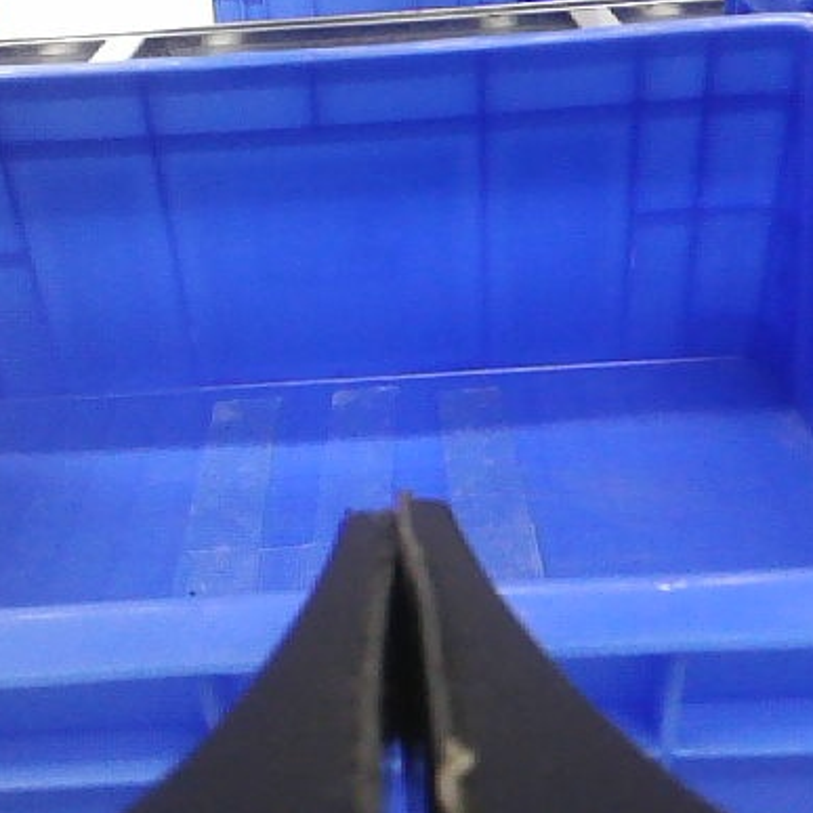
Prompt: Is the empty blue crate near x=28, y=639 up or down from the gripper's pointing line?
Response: Down

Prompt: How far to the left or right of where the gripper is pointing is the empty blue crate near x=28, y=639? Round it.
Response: Left: 5 cm

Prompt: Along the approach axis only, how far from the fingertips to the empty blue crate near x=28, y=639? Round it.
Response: 3 cm

